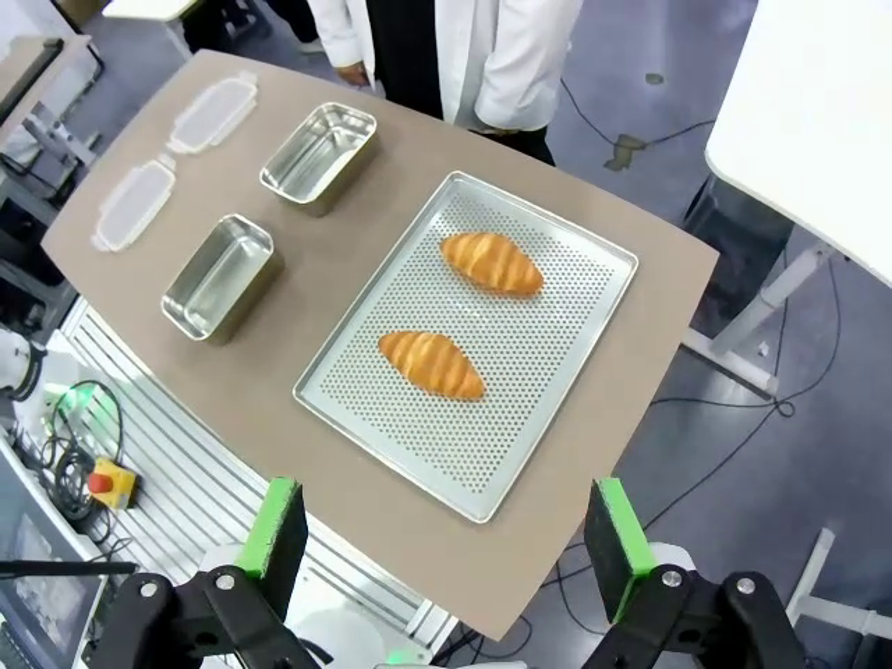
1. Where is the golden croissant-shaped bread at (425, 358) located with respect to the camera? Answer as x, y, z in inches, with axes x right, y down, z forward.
(-1.0, 0.7, 23.8)
